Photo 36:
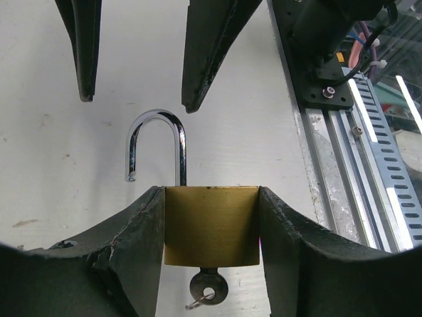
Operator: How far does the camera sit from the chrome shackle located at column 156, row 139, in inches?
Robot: about 9.7 in
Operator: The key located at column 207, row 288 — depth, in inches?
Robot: about 5.6 in
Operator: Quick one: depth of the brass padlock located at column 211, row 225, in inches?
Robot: about 5.3 in
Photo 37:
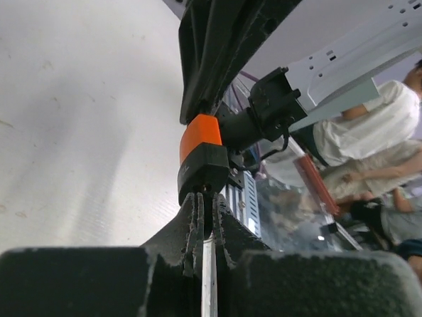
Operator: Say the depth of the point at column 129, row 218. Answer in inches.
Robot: about 10.1 in
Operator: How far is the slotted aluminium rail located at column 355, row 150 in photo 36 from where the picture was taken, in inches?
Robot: about 11.8 in
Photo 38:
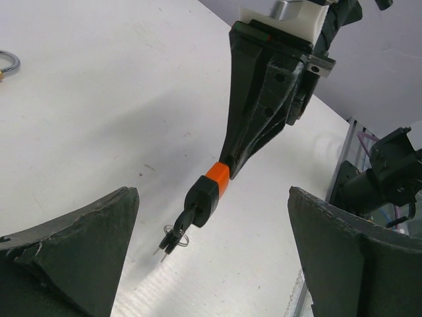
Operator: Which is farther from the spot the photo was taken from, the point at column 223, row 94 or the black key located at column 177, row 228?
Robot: the point at column 223, row 94
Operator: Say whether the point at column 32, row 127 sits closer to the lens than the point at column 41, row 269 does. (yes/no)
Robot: no
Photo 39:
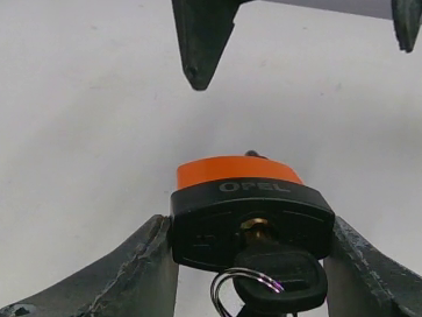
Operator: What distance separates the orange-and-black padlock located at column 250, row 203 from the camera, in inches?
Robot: about 4.8 in
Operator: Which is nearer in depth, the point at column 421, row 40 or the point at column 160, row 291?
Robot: the point at column 160, row 291
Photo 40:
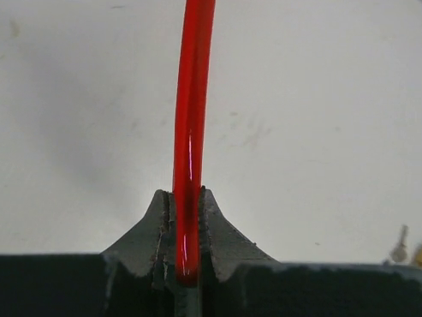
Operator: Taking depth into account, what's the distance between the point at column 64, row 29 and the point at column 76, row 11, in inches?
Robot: about 0.7 in
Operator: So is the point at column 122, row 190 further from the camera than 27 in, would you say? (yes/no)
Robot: no
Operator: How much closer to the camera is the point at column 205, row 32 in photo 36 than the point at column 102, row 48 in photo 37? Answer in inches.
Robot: 8.4 in
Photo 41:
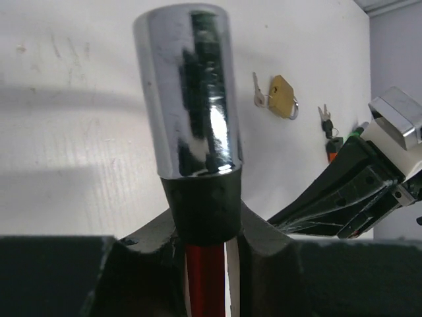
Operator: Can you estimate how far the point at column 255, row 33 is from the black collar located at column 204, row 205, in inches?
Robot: about 12.6 in
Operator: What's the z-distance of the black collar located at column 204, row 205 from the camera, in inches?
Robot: about 2.8 in
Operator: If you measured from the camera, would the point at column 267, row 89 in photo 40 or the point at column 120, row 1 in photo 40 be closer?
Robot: the point at column 120, row 1 in photo 40
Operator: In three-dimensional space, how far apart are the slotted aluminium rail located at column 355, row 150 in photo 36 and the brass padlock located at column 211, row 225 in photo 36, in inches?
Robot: about 9.1 in
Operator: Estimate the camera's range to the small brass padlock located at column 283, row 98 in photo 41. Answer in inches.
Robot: about 13.9 in
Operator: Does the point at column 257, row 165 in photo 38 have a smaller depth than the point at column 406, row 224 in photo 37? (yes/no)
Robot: yes
